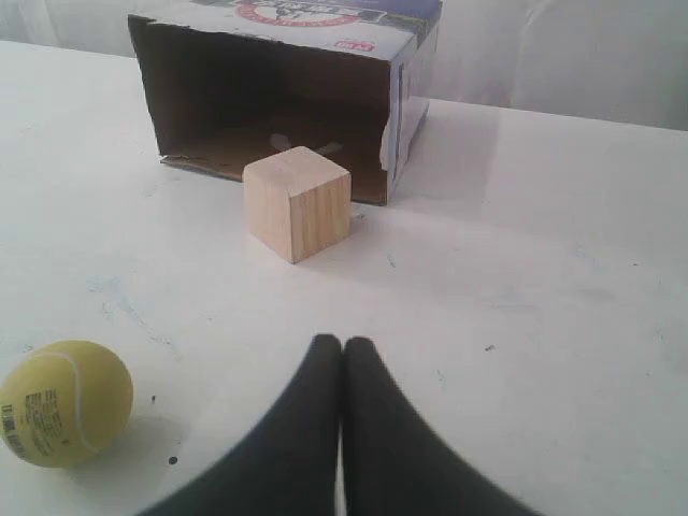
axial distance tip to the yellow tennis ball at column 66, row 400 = 3.9 inches.
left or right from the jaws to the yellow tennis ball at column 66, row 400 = Left.
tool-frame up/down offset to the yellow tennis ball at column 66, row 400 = Down by 3.2 inches.
